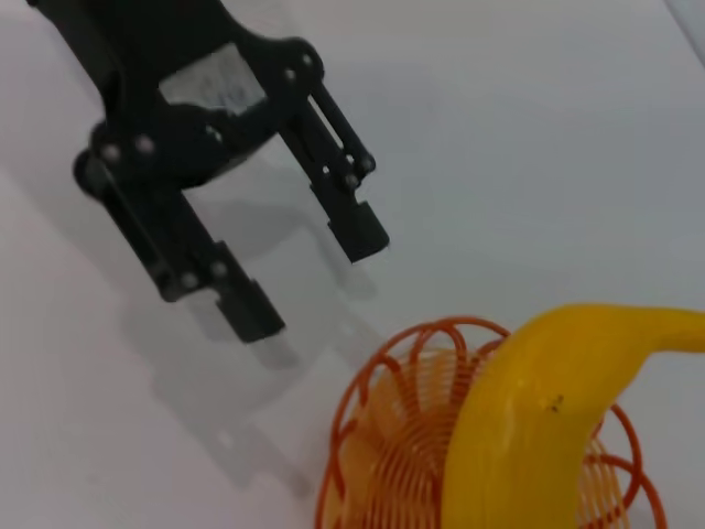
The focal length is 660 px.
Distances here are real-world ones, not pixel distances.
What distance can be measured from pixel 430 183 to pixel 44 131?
185 millimetres

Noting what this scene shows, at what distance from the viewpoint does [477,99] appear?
1.288 feet

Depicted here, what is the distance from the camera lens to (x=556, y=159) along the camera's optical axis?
382 millimetres

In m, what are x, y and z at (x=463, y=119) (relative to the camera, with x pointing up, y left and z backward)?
(0.083, -0.059, -0.381)

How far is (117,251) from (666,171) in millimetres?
312

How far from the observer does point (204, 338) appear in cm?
27.0

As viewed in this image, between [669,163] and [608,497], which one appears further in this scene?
[669,163]

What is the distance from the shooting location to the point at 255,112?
18.6cm

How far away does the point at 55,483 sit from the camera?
22.9 centimetres

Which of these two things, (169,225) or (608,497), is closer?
(169,225)

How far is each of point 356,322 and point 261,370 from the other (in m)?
0.048

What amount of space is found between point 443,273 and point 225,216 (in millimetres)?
106

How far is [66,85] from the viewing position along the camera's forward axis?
0.323 metres

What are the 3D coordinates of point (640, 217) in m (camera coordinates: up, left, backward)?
(0.027, -0.156, -0.373)

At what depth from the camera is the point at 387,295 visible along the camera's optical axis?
0.304 m

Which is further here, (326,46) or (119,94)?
(326,46)

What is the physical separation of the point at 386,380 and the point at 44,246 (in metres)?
0.150

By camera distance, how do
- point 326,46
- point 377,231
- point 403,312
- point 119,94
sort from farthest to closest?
point 326,46 > point 403,312 > point 377,231 > point 119,94

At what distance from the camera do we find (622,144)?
0.403 metres

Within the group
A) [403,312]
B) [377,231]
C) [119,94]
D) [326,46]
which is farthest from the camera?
[326,46]

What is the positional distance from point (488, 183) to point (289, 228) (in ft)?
0.380

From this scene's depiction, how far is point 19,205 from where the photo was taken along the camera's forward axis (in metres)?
0.282

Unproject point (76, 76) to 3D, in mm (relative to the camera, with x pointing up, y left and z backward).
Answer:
(92, 138, -327)
